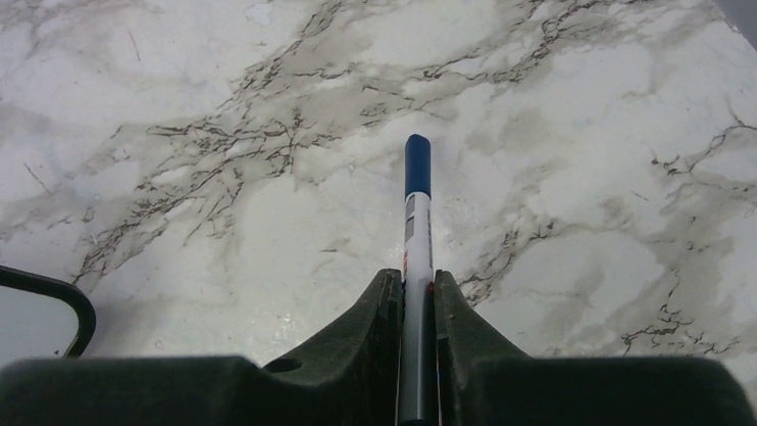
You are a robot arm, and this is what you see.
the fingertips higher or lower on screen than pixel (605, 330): higher
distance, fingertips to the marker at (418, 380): 0.04 m
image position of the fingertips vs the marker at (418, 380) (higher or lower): higher
